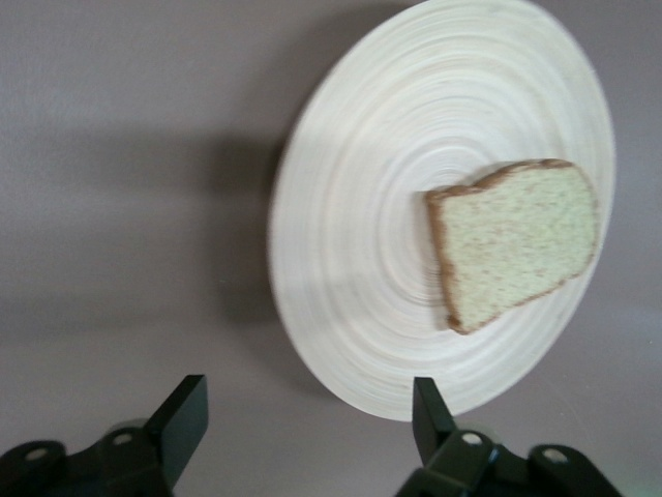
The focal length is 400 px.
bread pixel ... <514, 243>
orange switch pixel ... Orange switch not found
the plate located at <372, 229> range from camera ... 28.4 centimeters
